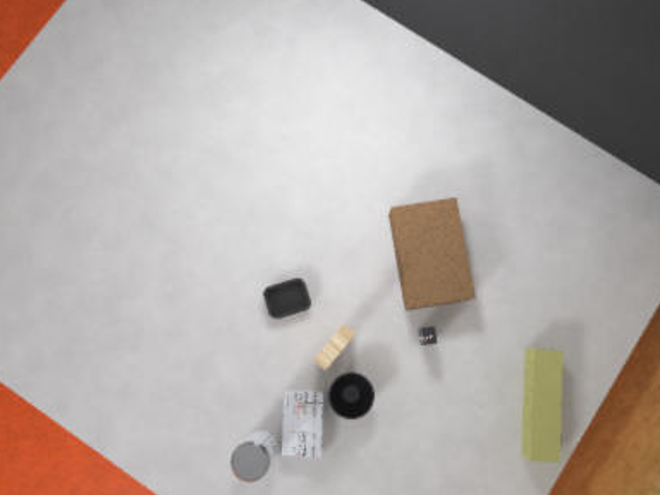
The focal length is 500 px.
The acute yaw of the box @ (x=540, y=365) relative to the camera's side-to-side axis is 85°.
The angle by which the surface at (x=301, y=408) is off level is 0°.
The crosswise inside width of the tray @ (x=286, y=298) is 5.2 cm.
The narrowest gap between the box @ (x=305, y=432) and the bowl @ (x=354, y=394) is 1.3 cm.
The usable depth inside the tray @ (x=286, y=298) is 1.4 cm.
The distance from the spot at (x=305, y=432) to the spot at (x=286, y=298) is 25.9 cm.
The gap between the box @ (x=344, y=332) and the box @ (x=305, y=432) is 4.8 cm.
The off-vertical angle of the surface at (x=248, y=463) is 90°.
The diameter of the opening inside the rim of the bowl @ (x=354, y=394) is 8.0 cm.
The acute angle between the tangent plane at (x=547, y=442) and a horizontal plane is 0°.
